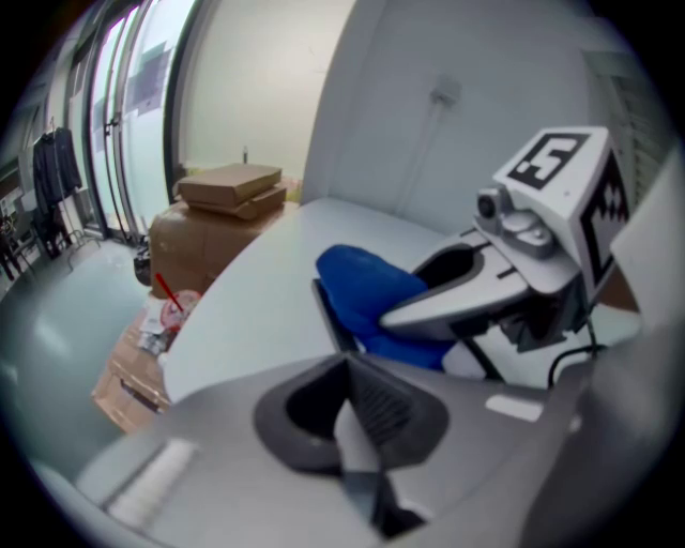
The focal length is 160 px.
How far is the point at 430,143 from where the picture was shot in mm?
410

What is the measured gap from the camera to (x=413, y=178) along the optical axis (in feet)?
1.589

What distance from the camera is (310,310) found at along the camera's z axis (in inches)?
5.89

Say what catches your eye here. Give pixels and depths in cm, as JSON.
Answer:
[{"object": "blue cloth", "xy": [364, 289], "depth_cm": 11.5}]

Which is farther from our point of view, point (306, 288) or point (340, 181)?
point (340, 181)

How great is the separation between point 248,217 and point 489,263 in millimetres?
415

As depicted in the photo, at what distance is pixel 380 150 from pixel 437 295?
54.2 centimetres

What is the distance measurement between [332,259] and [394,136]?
536 millimetres

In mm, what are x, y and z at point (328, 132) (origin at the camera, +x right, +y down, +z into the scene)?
(-46, -424, 392)

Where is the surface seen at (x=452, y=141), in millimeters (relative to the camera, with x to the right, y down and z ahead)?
(367, -445, 392)

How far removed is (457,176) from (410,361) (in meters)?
0.650

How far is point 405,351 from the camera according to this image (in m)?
0.108

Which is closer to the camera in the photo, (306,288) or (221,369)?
(221,369)

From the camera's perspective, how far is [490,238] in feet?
0.308

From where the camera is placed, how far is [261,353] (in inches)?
4.20

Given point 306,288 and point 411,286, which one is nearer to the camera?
point 411,286

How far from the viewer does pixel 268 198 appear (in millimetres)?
376

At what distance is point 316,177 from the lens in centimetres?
47.7
